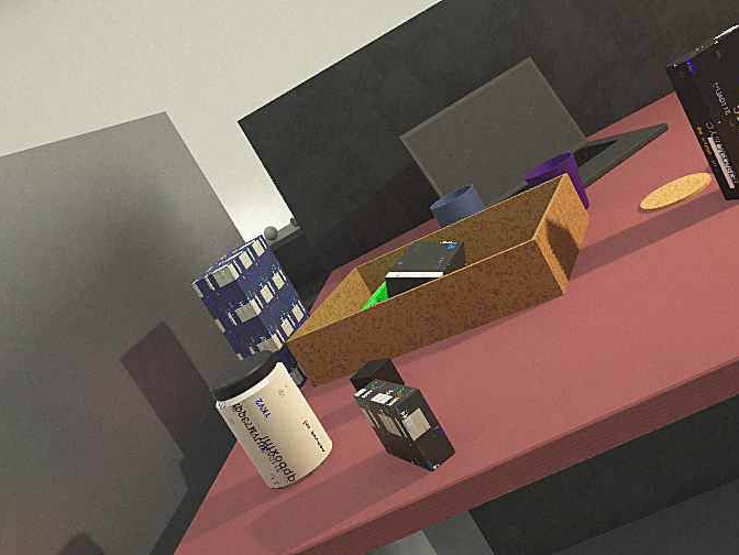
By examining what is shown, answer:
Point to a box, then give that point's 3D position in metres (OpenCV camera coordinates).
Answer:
[735,112], at (0.404, -0.181, 0.889)

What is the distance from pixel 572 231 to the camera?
3.475 ft

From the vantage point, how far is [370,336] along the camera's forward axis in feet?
3.467

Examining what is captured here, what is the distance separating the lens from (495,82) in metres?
1.563

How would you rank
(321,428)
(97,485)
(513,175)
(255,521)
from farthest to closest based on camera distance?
(513,175) → (97,485) → (321,428) → (255,521)

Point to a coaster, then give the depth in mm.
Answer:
(675,192), 1047 mm

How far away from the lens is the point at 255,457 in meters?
0.849

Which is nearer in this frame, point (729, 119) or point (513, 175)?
point (729, 119)

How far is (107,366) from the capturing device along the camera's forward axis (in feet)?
3.832

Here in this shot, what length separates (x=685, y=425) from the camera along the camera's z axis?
185.7 centimetres

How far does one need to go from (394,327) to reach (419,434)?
1.103ft

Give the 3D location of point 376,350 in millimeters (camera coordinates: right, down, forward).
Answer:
(9, 96, 1062)

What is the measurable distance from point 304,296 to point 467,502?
1.729m

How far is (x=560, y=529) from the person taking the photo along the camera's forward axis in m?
1.972

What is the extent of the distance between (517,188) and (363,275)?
0.390m

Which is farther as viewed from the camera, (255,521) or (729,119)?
(729,119)

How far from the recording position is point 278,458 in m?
0.839

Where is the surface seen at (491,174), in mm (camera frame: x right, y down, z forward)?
(228, -193, 1520)

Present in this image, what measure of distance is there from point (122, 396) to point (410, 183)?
834 mm
